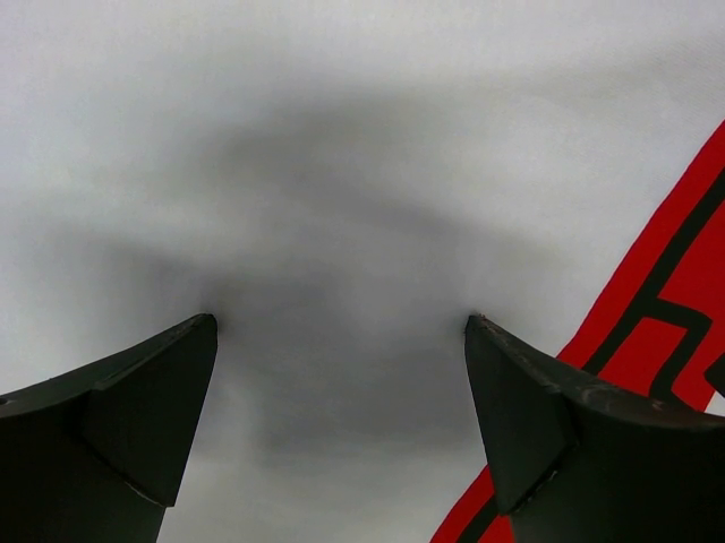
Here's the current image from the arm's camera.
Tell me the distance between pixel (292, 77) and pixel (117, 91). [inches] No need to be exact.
roughly 2 inches
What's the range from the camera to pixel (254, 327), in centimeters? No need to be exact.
roughly 15 centimeters
